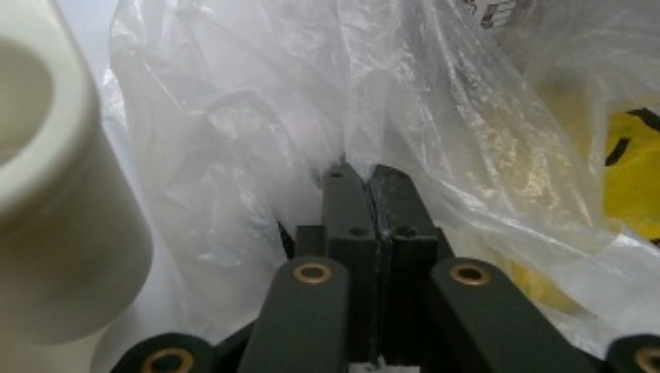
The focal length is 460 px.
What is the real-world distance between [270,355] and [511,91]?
0.292 ft

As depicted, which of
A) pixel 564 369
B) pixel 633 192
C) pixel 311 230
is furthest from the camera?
pixel 633 192

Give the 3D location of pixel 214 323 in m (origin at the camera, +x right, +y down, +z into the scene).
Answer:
(-0.024, 0.029, 0.094)

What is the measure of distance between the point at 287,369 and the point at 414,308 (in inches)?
1.27

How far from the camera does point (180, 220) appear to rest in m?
0.10

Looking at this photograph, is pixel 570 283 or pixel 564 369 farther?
pixel 570 283

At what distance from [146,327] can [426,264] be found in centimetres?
5.9

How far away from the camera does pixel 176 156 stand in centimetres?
11.4

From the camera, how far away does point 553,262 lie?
0.328 feet

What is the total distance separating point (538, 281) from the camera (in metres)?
0.10

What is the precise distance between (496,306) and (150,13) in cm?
12.6

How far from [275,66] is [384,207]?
0.05 meters

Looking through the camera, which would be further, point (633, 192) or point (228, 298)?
point (633, 192)

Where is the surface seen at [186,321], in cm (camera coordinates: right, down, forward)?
(-3.0, 2.8, 9.4)

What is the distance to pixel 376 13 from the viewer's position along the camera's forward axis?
0.11 m

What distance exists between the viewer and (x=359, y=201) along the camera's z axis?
91 millimetres

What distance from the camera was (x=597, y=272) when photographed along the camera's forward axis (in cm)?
10.0

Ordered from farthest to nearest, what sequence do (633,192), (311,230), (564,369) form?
(633,192) → (311,230) → (564,369)

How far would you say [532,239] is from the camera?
0.330ft

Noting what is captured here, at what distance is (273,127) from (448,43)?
1.83 inches

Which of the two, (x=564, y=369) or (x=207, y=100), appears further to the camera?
(x=207, y=100)

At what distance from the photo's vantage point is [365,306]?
0.254 ft

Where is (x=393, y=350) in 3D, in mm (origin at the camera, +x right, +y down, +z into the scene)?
(11, 29, 79)
